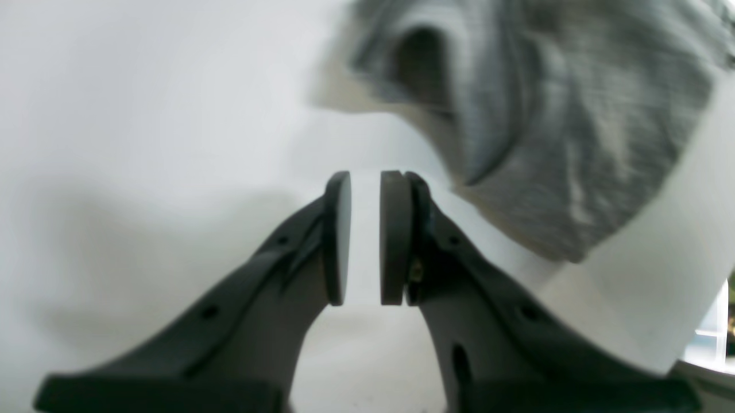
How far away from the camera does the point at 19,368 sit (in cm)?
19.1

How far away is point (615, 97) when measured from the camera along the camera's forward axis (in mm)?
204

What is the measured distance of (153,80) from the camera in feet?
0.688

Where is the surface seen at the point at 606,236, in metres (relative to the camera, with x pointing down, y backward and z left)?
(0.017, -0.196, -0.147)

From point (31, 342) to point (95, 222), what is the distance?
85mm

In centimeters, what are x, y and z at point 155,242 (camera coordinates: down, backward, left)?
(2.1, -19.9, 14.0)

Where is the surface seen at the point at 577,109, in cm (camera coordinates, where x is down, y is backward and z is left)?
(-6.4, -19.8, -13.0)

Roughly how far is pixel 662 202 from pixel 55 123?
1.345 feet

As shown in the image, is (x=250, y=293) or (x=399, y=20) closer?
(x=250, y=293)

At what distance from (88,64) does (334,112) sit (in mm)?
176

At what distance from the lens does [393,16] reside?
0.644 feet

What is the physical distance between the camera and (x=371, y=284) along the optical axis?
0.193 m

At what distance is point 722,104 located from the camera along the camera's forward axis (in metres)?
0.207

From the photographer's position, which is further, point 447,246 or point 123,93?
point 123,93

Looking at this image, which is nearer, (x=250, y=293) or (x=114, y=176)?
(x=250, y=293)

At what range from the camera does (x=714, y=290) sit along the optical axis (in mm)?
195

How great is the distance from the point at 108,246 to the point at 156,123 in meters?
0.086

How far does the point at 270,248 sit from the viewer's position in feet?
0.268

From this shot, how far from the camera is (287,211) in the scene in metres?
0.200

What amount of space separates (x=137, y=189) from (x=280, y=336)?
0.188 metres

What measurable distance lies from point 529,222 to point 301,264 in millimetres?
161
